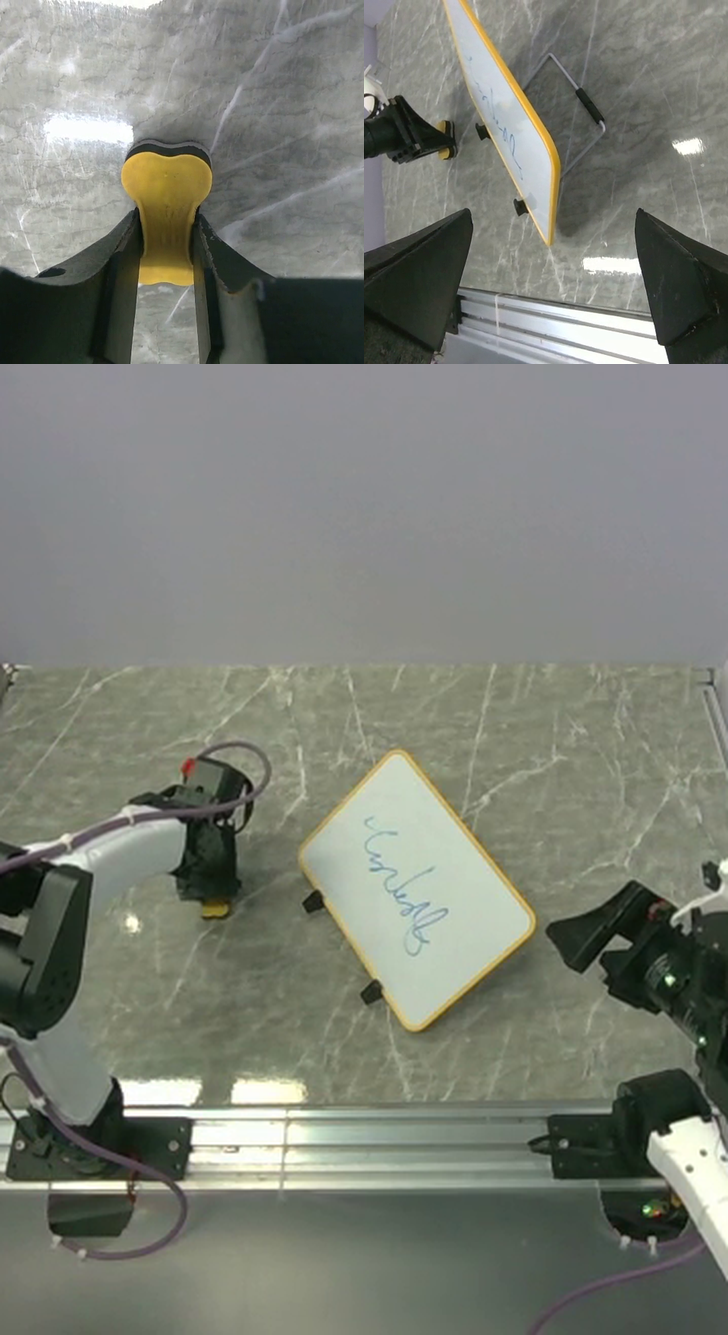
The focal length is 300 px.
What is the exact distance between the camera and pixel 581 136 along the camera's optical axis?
37.3 cm

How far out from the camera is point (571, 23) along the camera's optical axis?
1.266ft

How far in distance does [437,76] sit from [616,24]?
416 mm

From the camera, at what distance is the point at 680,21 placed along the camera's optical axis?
29.0 cm

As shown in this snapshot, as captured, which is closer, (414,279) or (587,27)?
(414,279)

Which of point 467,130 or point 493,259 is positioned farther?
point 467,130

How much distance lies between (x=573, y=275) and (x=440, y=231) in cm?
29.2

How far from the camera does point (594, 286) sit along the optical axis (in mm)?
357

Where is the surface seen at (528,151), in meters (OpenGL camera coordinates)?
(-0.015, 0.027, -0.265)

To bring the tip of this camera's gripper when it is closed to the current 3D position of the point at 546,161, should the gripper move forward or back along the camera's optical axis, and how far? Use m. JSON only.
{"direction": "forward", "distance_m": 0.070}

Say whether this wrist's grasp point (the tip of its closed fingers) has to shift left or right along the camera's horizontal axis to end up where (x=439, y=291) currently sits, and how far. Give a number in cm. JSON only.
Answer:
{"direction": "left", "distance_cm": 4.3}

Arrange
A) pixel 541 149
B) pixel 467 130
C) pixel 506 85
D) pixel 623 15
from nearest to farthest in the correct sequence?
pixel 541 149 → pixel 506 85 → pixel 623 15 → pixel 467 130

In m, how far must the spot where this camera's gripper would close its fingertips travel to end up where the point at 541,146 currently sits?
0.080

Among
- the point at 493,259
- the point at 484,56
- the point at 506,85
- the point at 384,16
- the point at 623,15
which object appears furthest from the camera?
the point at 384,16

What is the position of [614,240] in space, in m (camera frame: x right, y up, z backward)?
(0.079, -0.068, -0.339)

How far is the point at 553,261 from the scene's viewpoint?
1.319ft

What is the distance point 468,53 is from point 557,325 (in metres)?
0.361

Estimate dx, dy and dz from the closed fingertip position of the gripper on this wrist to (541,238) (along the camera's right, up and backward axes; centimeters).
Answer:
(-0.9, -6.1, -26.8)

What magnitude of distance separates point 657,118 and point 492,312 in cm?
39.3

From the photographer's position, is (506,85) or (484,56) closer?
(506,85)

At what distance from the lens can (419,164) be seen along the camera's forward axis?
676 mm

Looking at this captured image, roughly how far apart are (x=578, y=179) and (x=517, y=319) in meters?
0.237

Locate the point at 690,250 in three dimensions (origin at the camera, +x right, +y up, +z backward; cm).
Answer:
(4.5, -2.1, -9.1)

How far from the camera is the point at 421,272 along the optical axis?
0.328 ft

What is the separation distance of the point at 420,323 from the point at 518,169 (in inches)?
10.22

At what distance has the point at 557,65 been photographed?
1.313 feet

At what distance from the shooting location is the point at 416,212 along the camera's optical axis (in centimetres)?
68.2
